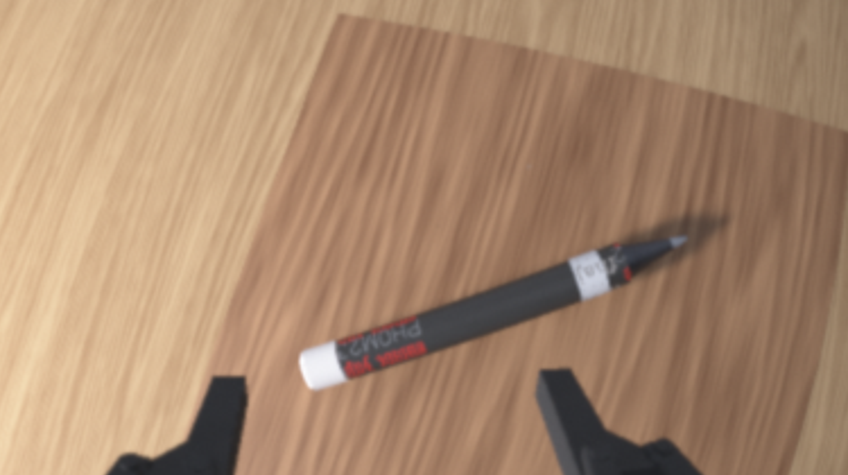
> Work out how far left or right the marker is from the claw. No need to be exact.
0.03 metres right.
> Give me the side offset to the point at 611,175, measured from the fingertips. No need to be exact.
Close to 0.09 metres right.
> To center the point at 485,46 on the gripper's axis, what sideways and vertical motion is required? No need to be exact.
Correction is 0.04 metres right and 0.06 metres up.
> Estimate the distance from the camera to the marker. No need to be exact.
That's 0.23 metres.
